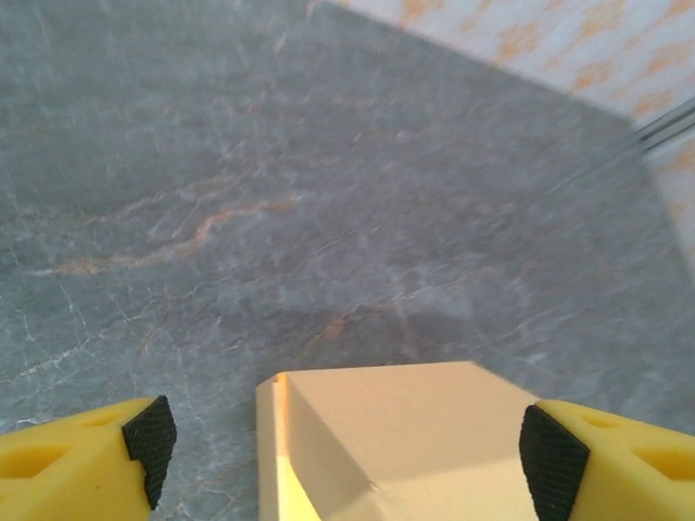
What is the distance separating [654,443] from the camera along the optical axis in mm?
71

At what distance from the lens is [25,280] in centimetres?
23.4

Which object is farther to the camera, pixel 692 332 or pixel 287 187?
pixel 692 332

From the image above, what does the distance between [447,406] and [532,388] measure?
19.0 centimetres

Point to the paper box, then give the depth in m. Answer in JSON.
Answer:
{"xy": [402, 434], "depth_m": 0.191}

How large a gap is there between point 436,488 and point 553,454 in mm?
93

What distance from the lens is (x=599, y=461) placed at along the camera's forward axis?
0.067 metres

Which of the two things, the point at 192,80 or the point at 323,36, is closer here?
the point at 192,80

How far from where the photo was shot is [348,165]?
0.370 meters

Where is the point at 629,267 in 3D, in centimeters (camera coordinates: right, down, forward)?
(35.1, 0.7, 51.8)

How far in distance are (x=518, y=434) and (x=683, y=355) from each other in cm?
43.7

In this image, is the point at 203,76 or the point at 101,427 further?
the point at 203,76

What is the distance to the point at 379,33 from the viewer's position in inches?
17.94

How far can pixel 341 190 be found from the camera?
14.04 inches

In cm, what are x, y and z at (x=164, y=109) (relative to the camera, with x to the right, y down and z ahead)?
(-12.9, -11.1, 30.9)

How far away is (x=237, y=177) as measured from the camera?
317mm

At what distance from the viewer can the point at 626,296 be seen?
49.2 centimetres

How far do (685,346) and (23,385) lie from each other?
0.652 metres
